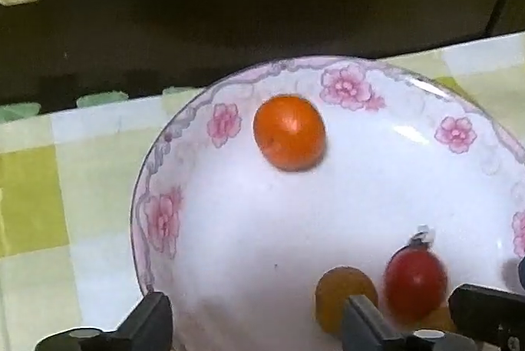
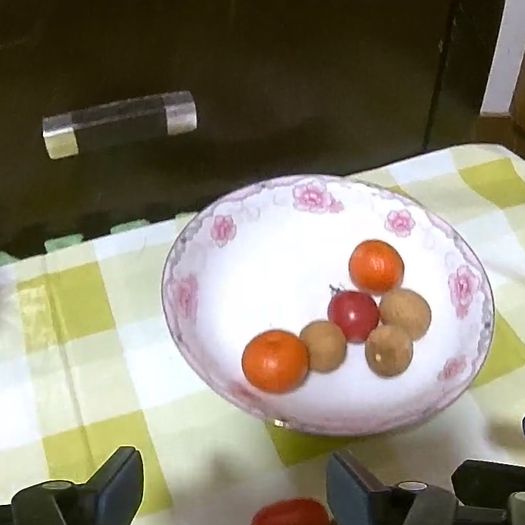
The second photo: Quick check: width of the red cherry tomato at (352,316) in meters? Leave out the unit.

0.027

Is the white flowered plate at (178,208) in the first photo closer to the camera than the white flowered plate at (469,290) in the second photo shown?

Yes

